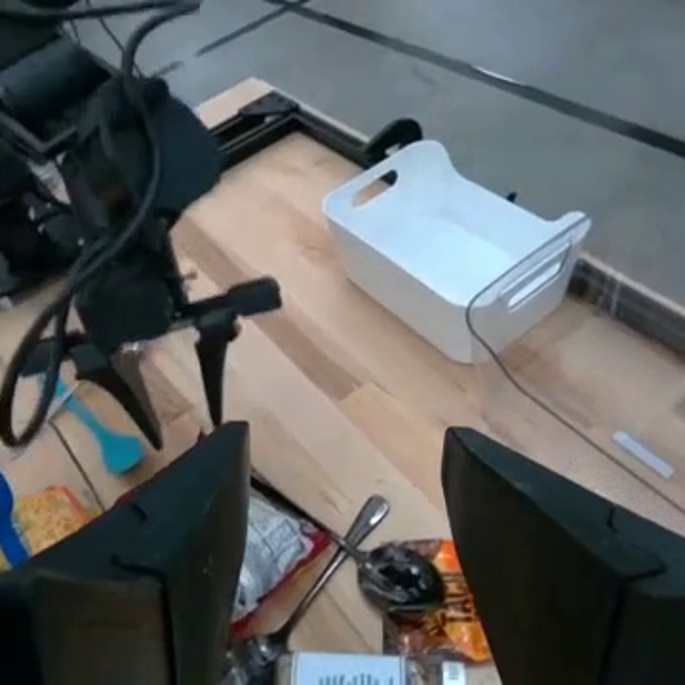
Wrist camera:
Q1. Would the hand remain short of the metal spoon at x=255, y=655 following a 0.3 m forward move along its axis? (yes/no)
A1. No.

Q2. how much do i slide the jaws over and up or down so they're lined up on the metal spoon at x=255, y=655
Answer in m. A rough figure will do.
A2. left 0.03; down 0.26

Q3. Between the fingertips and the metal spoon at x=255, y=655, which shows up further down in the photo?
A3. The metal spoon at x=255, y=655.

